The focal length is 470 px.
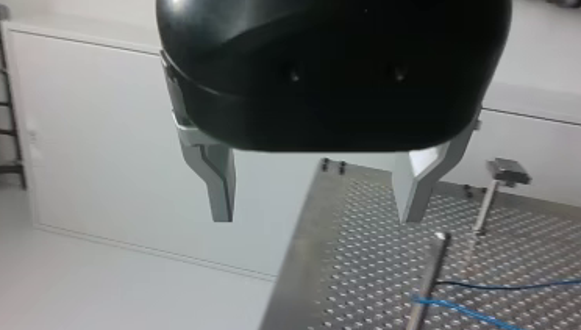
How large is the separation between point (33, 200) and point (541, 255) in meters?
1.599

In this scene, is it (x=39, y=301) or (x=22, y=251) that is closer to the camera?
(x=39, y=301)

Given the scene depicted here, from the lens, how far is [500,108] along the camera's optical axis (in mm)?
1204

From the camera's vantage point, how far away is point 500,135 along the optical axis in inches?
48.38

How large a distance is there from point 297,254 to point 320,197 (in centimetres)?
15.9

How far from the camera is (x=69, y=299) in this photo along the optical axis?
138.8cm

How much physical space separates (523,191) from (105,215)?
4.266 feet

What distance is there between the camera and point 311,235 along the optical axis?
619mm

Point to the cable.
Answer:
(492, 321)

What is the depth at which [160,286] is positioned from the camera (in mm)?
1487

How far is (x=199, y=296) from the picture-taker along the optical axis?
1471 mm

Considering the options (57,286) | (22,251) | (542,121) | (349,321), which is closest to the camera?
(349,321)

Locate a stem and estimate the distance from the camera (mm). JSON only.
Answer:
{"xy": [486, 205], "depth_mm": 671}

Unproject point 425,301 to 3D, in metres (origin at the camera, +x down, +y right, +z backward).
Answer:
(0.106, 0.106, -0.370)

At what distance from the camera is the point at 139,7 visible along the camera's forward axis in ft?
5.108

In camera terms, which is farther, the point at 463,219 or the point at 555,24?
the point at 555,24

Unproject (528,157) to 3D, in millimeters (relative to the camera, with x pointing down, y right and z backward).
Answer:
(-19, 609, -1233)

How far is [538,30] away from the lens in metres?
1.332

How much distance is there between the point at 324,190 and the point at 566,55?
978 mm
